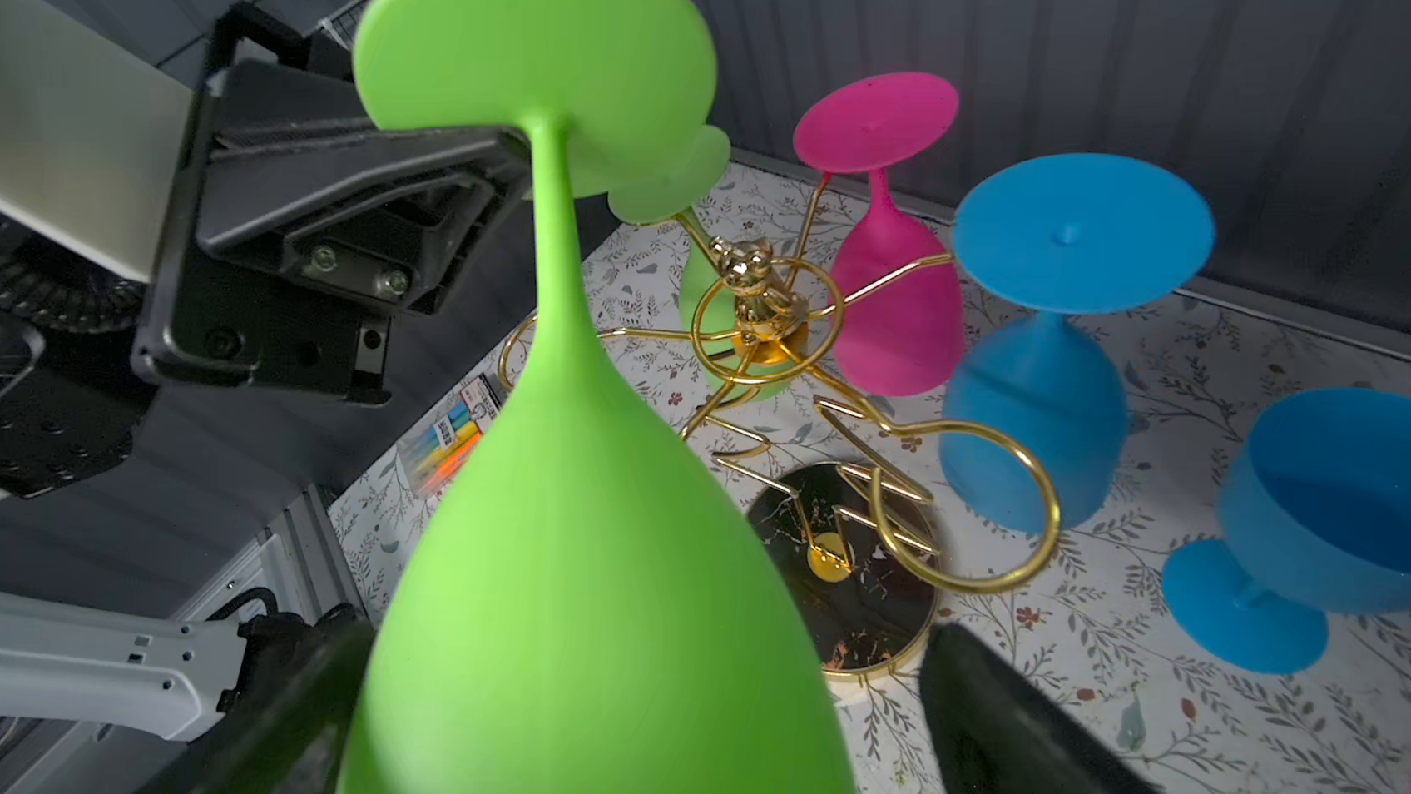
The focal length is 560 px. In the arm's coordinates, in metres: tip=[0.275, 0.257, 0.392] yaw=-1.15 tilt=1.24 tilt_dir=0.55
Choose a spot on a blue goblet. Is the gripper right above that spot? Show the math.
Blue goblet: at (1083, 231)
Where the gripper would land: (645, 655)
Offset right in the picture ~ 0.141 m
Offset up in the picture ~ 0.135 m
Picture right, in the arm's axes = (cos(yaw), sin(yaw)) = (cos(-1.15), sin(-1.15)) = (0.408, -0.913)
Picture up, in the arm's axes = (-sin(yaw), cos(yaw)) = (0.913, 0.408)
Move = offset right * picture right + offset up * picture up = 0.141 * (0.408, -0.913) + 0.135 * (0.913, 0.408) = (0.181, -0.074) m
New position = tip + move = (0.275, 0.257) + (0.181, -0.074) = (0.456, 0.183) m
Length of the move = sqrt(0.181**2 + (-0.074)**2) = 0.196 m
Lined up (within 0.02 m)? 0.196 >= 0.02, so no
